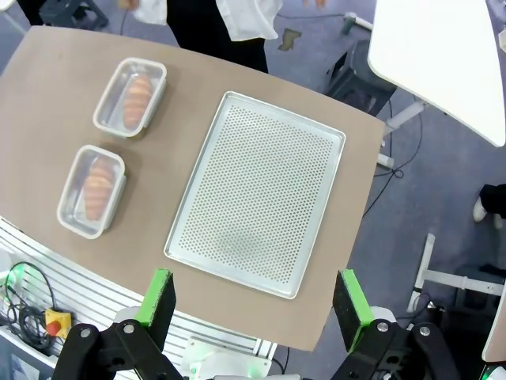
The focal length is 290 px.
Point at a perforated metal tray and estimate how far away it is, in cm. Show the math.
Location: (259, 199)
Opposite edges: (227, 278), (288, 111)
Span in the image = √((288 - 227)² + (278 - 111)²) = 178 px
Actual span ≈ 41.0 cm
Depth = focal length × actual span / span in the image = 290 × 41.0 / 178 = 66.8 cm
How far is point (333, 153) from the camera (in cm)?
65.6
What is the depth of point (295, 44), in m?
1.677
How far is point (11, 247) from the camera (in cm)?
70.2
